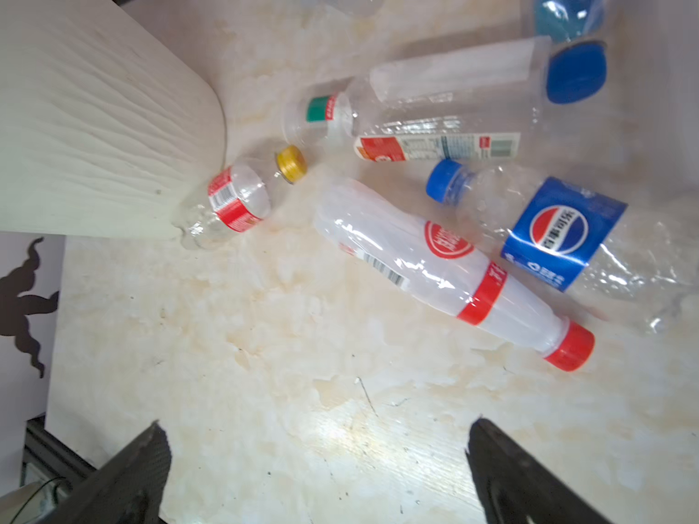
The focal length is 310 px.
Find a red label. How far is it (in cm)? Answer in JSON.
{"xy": [448, 245], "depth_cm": 21.5}
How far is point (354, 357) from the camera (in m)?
0.293
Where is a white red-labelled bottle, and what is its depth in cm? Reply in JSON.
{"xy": [423, 257], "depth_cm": 21.7}
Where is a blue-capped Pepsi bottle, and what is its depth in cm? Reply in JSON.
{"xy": [619, 255], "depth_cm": 16.7}
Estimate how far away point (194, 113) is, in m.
0.343
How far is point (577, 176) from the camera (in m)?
0.223
